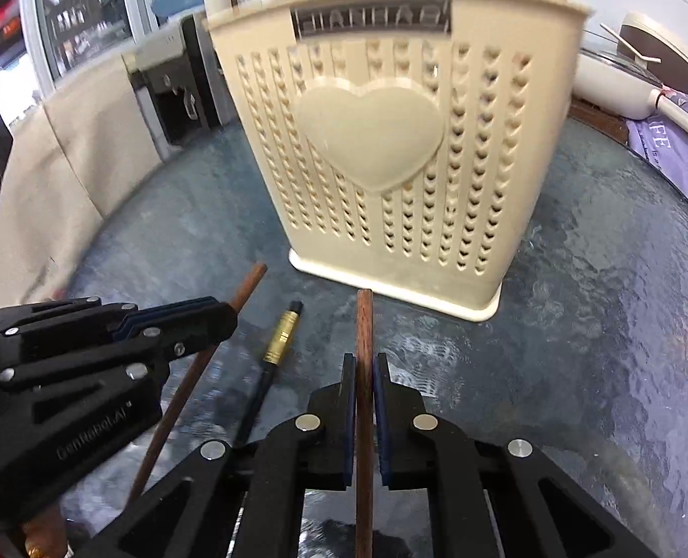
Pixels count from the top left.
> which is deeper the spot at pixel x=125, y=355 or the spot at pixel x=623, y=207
the spot at pixel x=623, y=207
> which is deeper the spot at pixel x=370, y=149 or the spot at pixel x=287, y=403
the spot at pixel x=287, y=403
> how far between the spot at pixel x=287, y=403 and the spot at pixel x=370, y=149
125 millimeters
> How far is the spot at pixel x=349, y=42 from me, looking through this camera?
78 millimeters
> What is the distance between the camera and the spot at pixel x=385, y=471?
66 millimeters
